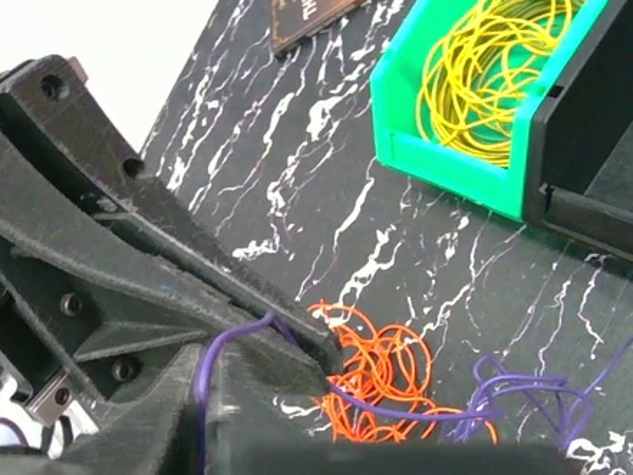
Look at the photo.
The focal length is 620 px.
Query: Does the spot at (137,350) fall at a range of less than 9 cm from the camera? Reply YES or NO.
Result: NO.
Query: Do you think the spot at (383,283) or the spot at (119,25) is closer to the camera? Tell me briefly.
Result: The spot at (383,283), it seems.
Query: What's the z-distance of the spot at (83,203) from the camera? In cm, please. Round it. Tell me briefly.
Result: Maybe 17 cm.
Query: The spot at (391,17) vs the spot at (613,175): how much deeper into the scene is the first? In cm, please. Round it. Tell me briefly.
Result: I'd say 17 cm.
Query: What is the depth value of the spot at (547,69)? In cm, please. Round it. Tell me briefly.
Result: The camera is 35 cm from the spot at (547,69).
